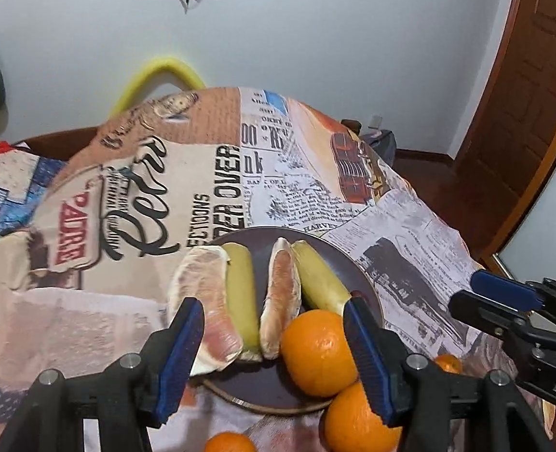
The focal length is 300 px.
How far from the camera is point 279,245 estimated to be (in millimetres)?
255

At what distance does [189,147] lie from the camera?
1.592ft

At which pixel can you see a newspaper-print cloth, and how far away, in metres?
(410, 236), 0.385 metres

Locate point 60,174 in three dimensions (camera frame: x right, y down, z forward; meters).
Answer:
(-0.448, -0.106, 0.484)

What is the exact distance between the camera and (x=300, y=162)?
52.8 centimetres

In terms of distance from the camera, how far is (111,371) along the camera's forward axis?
6.6 cm

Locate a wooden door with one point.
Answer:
(535,76)

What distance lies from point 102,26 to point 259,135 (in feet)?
3.59

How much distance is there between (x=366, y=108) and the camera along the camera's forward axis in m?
1.68

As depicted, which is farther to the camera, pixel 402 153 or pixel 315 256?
pixel 402 153

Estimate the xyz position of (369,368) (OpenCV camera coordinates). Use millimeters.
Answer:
(27, 42, 77)

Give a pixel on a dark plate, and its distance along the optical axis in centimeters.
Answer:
(255, 388), 20.6 centimeters

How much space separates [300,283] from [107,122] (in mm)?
704

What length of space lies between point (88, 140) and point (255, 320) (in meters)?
0.78

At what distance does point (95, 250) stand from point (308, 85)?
4.833 feet

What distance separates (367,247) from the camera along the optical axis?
0.35 meters

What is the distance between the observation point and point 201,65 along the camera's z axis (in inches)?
48.39

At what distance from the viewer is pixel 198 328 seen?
0.340 ft

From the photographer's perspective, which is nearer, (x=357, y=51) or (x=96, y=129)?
(x=96, y=129)

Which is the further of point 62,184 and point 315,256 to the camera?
point 62,184
